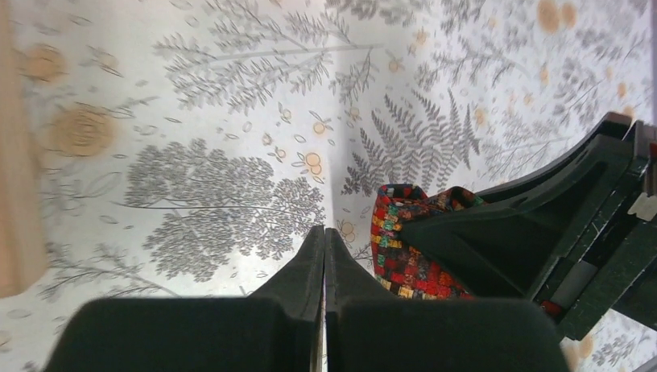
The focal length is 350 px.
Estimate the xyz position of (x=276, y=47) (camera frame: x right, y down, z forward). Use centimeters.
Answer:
(-3.6, -9.7, 24.3)

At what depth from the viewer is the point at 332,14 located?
0.262 meters

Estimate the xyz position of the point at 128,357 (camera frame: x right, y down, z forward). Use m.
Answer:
(-0.018, 0.015, 0.030)

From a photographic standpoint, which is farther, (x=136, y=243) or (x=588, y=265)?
(x=136, y=243)

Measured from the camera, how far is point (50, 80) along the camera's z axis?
18.7 cm

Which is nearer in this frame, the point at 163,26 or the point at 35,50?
the point at 35,50

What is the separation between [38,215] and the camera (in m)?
0.179

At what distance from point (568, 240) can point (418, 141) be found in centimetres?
17.2

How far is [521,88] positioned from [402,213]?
0.249 metres

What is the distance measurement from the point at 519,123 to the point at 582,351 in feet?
0.993

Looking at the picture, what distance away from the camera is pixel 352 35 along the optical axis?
0.885 feet

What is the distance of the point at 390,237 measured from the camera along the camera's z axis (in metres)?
0.217

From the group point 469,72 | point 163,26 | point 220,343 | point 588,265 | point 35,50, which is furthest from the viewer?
point 469,72

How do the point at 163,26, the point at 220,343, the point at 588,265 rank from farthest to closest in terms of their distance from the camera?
the point at 163,26 > the point at 588,265 > the point at 220,343

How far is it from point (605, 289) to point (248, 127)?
20.9 cm

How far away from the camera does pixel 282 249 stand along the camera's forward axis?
0.806 feet

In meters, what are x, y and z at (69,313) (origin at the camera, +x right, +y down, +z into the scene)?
(-0.144, 0.071, 0.191)

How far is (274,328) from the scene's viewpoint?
3.7 cm

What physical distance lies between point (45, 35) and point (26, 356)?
17.2 cm

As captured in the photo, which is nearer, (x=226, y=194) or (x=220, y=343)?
(x=220, y=343)

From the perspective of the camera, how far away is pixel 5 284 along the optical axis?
14.1 centimetres

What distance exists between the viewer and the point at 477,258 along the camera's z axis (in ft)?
0.603

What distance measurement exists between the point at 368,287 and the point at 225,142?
17.2 centimetres
